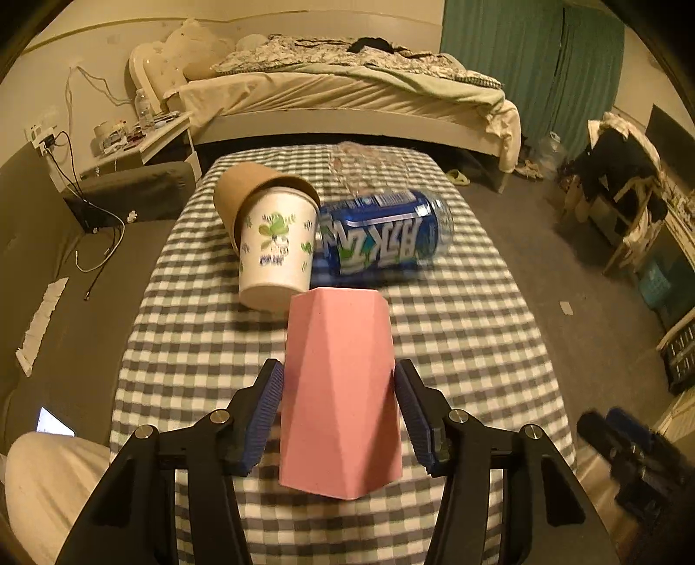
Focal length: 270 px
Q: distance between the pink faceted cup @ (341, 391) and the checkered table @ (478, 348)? 16.2 centimetres.
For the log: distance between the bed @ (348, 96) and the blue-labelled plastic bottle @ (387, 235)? 122.5 centimetres.
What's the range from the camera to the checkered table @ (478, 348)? 20.4 centimetres.
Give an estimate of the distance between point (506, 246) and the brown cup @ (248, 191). 127.7 centimetres.
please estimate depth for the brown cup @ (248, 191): 18.5 centimetres.
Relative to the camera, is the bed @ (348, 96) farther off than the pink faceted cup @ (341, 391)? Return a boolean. True
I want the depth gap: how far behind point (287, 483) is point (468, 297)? 14.5 centimetres.
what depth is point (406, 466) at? 14.9 centimetres.
